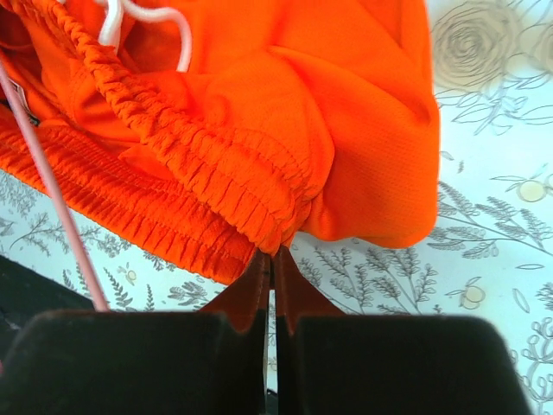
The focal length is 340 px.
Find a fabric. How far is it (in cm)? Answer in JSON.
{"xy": [302, 105], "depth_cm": 15.3}
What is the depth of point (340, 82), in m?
0.152
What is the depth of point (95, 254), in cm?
27.1
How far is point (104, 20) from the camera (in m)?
0.179
